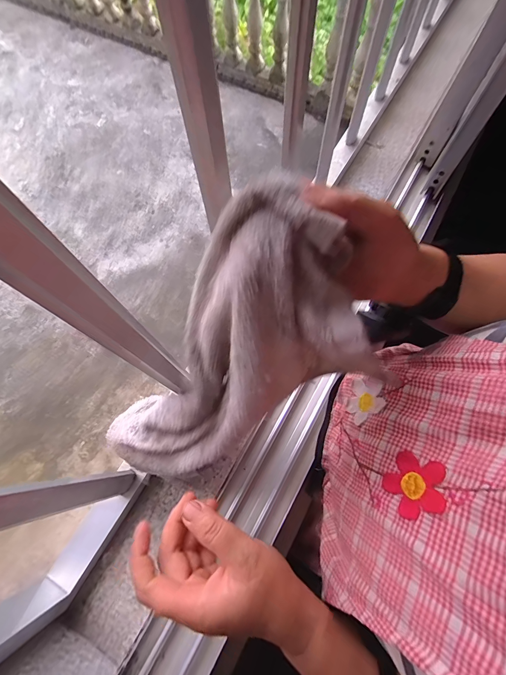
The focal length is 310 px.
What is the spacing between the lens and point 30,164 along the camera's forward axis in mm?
2041

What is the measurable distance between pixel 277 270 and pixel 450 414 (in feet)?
0.53

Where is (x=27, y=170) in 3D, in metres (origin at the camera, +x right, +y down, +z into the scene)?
(-1.473, -1.088, 2.035)

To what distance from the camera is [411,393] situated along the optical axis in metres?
0.25

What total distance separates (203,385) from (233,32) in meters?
2.67

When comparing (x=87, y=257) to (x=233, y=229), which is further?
(x=87, y=257)

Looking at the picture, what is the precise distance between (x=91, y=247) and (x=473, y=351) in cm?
205.2

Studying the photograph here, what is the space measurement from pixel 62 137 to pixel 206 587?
2.64 meters

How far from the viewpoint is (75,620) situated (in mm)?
343

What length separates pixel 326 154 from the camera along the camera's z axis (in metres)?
0.45

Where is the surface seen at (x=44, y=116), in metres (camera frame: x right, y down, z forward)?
(-1.411, -1.497, 2.108)

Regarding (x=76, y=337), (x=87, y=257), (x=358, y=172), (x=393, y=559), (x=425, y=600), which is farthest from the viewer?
(x=87, y=257)

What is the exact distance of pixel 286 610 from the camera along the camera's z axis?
231 millimetres

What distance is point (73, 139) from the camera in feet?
6.68

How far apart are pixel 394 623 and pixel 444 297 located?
0.25m

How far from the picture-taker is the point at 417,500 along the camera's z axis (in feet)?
0.71

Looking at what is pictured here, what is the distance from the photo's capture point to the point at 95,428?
1.50 meters

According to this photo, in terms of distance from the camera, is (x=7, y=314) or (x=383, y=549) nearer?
(x=383, y=549)

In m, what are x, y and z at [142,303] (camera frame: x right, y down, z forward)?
(-0.613, -0.190, 1.724)

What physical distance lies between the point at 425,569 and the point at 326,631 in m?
0.10

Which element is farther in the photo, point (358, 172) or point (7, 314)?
point (7, 314)

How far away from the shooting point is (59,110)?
6.939 feet

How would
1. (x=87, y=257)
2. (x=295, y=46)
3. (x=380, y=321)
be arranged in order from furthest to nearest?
(x=87, y=257) > (x=380, y=321) > (x=295, y=46)
